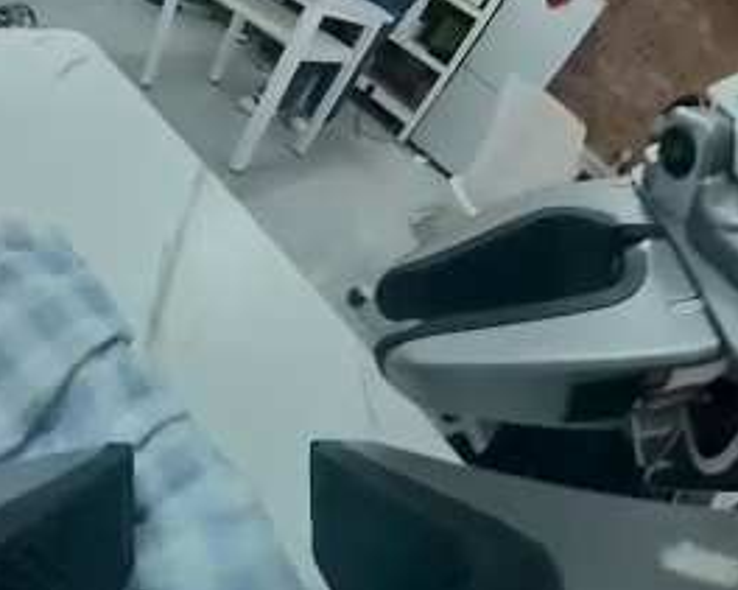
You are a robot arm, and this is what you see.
The surface at (x=445, y=118) is more remote from the camera than the surface at (x=68, y=130) by 2.573m.
Between the surface at (x=68, y=37) and the surface at (x=549, y=141), the one that lies farther from the camera is the surface at (x=549, y=141).
From where the picture was taken, the surface at (x=415, y=76) is about 2.989m away.
Of the surface at (x=445, y=401) and the surface at (x=345, y=15), the one nearer the lens is the surface at (x=445, y=401).
The distance from the surface at (x=549, y=141) to the surface at (x=445, y=401) is 1.247m.
The distance separating the surface at (x=68, y=37) and the surface at (x=445, y=118) is roughly 2.795m.
From the surface at (x=345, y=15) to the surface at (x=415, y=76) it is 1.834m.
